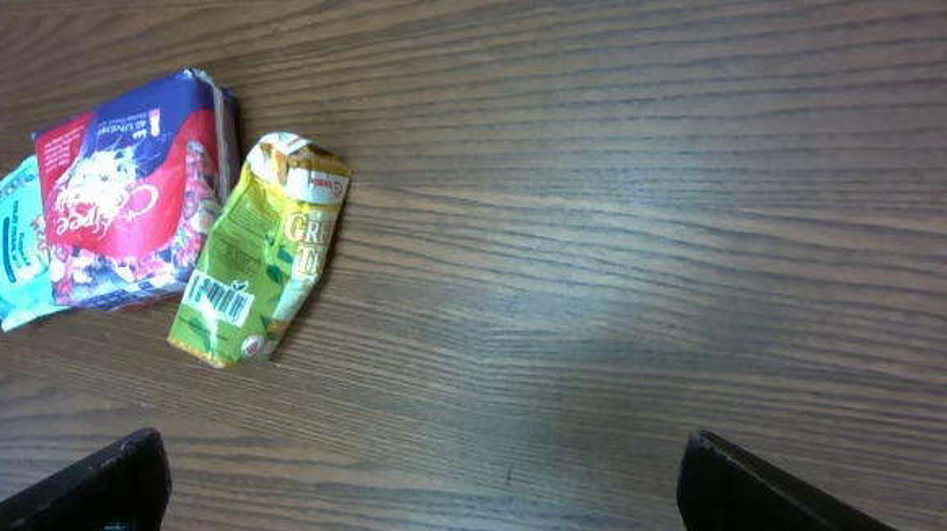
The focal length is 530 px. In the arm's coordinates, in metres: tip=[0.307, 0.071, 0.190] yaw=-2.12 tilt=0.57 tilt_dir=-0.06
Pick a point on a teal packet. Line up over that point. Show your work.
Teal packet: pixel (18, 250)
Where the gripper would land: (528, 352)
Offset right in the picture ≈ -0.342 m
Offset up in the picture ≈ 0.058 m
Picture right, in the arm's axes = (cos(yaw), sin(yaw)) = (cos(-2.12), sin(-2.12)) = (-0.522, -0.853)
Picture up, in the arm's axes = (-sin(yaw), cos(yaw)) = (0.853, -0.522)
Move = offset right * picture right + offset up * picture up = -0.342 * (-0.522, -0.853) + 0.058 * (0.853, -0.522) = (0.228, 0.261) m
New position = tip + move = (0.307, 0.071) + (0.228, 0.261) = (0.535, 0.332) m
Length of the move = sqrt(0.228^2 + 0.261^2) = 0.347 m
Lined up already (within 0.02 m)? 0.347 >= 0.02, so no
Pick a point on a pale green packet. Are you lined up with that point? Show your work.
Pale green packet: pixel (259, 264)
Where the gripper would land: (528, 352)
Offset right in the picture ≈ -0.144 m
Offset up in the picture ≈ 0.046 m
Picture right, in the arm's axes = (cos(yaw), sin(yaw)) = (cos(-2.12), sin(-2.12)) = (-0.522, -0.853)
Picture up, in the arm's axes = (-sin(yaw), cos(yaw)) = (0.853, -0.522)
Move = offset right * picture right + offset up * picture up = -0.144 * (-0.522, -0.853) + 0.046 * (0.853, -0.522) = (0.114, 0.099) m
New position = tip + move = (0.307, 0.071) + (0.114, 0.099) = (0.421, 0.170) m
Length of the move = sqrt(0.114^2 + 0.099^2) = 0.151 m
Lined up (within 0.02 m)? 0.151 >= 0.02, so no
